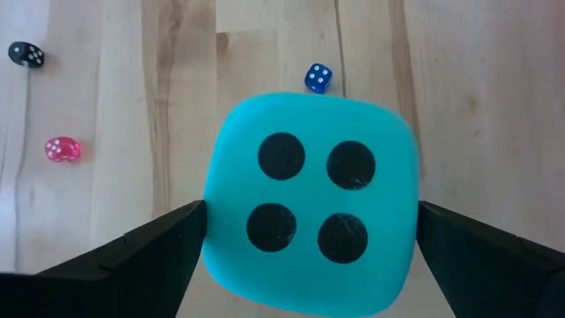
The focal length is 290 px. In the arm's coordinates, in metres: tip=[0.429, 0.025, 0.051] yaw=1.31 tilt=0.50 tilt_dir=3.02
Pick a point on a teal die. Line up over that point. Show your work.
Teal die: at (308, 203)
Going straight down, the gripper lands at: (311, 211)
Gap right in the picture ~ -0.001 m
Gap up in the picture ~ 0.003 m
Picture right, in the arm's axes = (cos(yaw), sin(yaw)) = (cos(1.31), sin(1.31)) = (0.258, 0.966)
Picture up, in the arm's axes = (-sin(yaw), cos(yaw)) = (-0.966, 0.258)
Move = gap right * picture right + gap up * picture up = -0.001 * (0.258, 0.966) + 0.003 * (-0.966, 0.258) = (-0.003, 0.000) m
New position = tip + move = (0.429, 0.025) + (-0.003, 0.000) = (0.426, 0.025) m
Distance to move = sqrt((-0.003)**2 + 0.000**2) = 0.003 m
Lined up before the move (within 0.02 m)? 0.003 < 0.02, so yes
